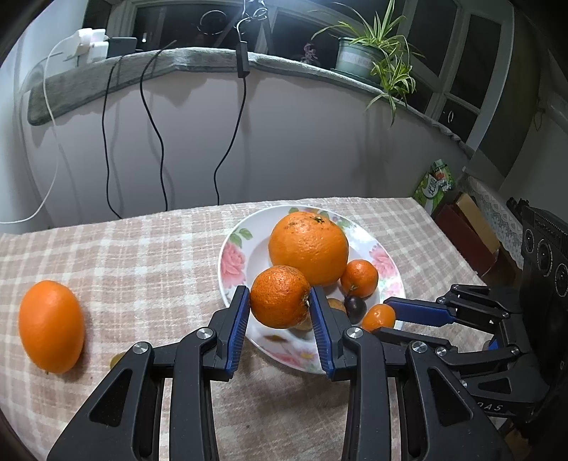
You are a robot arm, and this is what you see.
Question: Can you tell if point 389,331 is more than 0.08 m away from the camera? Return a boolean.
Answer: true

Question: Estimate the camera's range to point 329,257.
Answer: 0.173 m

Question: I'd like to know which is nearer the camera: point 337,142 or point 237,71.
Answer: point 237,71

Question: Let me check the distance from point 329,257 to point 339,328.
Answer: 0.092 m

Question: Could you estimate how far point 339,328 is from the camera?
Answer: 0.084 m

